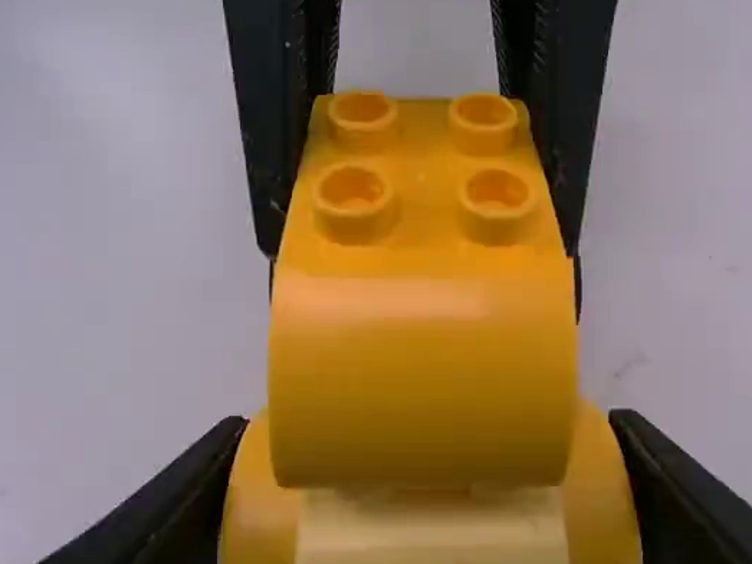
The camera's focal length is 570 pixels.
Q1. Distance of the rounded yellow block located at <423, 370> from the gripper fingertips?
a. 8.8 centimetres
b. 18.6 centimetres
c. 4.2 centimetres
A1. c.

